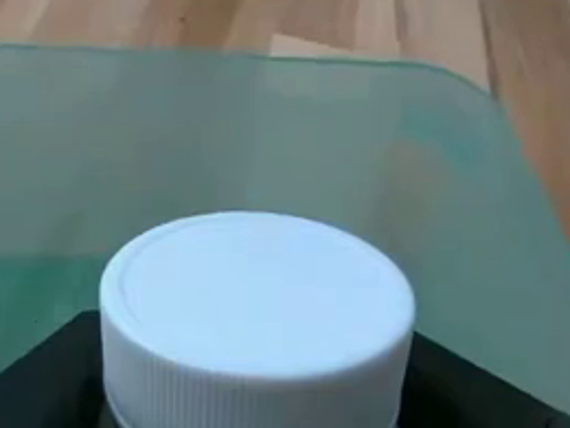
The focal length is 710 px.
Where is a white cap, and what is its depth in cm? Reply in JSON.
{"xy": [257, 310], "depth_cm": 7.7}
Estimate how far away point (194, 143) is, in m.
0.24
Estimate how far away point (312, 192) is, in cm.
23.4
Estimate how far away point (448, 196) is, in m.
0.24
